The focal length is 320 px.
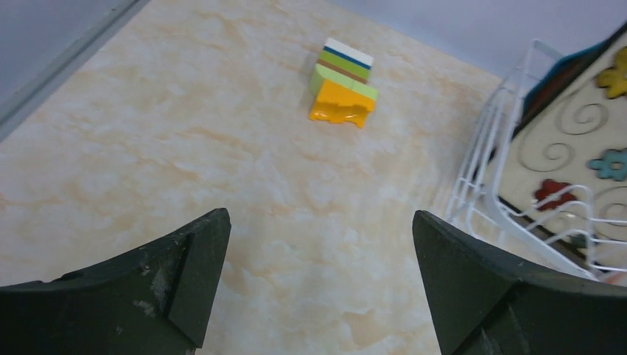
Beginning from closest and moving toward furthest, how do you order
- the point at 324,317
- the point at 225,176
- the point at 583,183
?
the point at 324,317
the point at 225,176
the point at 583,183

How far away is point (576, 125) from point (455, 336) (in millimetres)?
295

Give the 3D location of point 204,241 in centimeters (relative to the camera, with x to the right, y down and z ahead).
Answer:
(-4.2, 2.4, 11.7)

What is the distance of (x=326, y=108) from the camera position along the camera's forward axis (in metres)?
0.357

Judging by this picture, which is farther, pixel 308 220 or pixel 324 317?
pixel 308 220

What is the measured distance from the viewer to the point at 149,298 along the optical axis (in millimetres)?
80

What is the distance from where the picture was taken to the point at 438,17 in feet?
1.716

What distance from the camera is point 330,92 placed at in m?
0.352

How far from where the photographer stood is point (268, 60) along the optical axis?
394 mm

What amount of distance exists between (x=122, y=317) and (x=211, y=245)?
0.182 feet

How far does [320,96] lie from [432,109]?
0.182 metres

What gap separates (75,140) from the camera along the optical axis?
269 millimetres

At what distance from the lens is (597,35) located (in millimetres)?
500

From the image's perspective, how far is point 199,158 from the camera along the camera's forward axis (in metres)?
0.296

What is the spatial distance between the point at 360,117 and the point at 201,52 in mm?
199

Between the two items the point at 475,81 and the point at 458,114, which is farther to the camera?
the point at 475,81

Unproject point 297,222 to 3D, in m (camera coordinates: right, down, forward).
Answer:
(-0.019, 0.042, 0.293)
